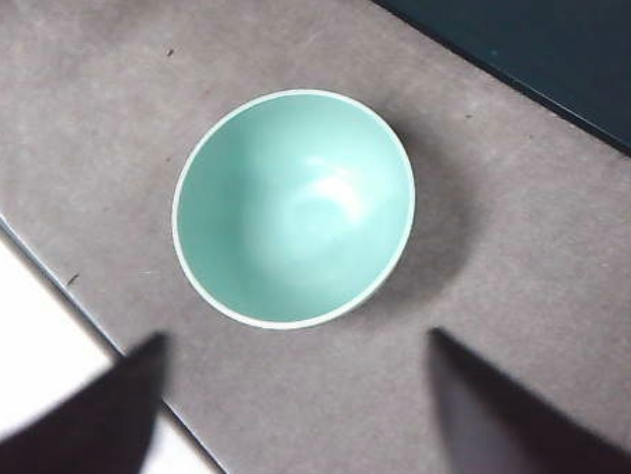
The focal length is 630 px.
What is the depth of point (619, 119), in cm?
32.4
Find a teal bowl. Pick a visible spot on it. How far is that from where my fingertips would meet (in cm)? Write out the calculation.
Where the fingertips would meet: at (300, 350), depth ≈ 12.3 cm
Teal bowl: at (295, 208), depth ≈ 35.1 cm
Ahead = object depth - fingertip depth = 35.1 - 12.3 = 22.8 cm
Right of the fingertips ≈ -0.1 cm
Down from the fingertips ≈ -2.4 cm
Straight-line distance = √(ahead² + right² + down²) = √(22.8² + (-0.1)² + (-2.4)²) = 22.9 cm
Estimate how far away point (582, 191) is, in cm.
32.0
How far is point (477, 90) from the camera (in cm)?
35.3
